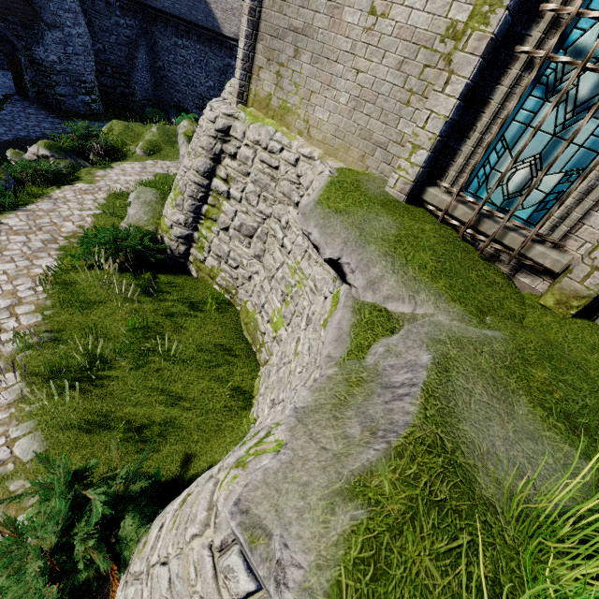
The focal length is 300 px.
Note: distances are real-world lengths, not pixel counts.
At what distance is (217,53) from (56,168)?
21.7 meters

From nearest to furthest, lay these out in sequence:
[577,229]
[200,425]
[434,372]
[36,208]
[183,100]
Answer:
[434,372] < [577,229] < [200,425] < [36,208] < [183,100]

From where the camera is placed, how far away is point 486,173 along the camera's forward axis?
4.76 metres

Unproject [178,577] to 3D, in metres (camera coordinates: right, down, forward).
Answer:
(-0.93, 2.14, 2.31)

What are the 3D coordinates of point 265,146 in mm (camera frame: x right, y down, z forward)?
(-769, -3445, 6742)

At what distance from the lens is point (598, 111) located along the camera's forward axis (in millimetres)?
3799

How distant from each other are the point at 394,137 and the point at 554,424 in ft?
16.1

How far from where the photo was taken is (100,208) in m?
10.7

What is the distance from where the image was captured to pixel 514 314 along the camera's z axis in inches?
166

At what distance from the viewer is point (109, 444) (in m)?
5.03

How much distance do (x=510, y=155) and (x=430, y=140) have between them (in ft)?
3.90

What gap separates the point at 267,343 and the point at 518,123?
5924 mm

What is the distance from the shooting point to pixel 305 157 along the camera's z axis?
642 centimetres

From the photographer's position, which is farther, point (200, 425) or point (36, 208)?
point (36, 208)

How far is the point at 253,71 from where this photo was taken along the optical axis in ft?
22.4

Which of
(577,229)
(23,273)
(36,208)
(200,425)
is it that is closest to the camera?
(577,229)

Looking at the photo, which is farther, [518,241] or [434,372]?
[518,241]

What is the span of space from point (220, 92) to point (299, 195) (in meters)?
28.5

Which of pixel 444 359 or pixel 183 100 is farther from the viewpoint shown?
pixel 183 100

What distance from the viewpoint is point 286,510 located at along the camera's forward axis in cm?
166

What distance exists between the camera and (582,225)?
4.18 meters

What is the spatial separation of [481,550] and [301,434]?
1.23m

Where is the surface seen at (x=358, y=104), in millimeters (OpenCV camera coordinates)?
(1107, -3634, 5578)
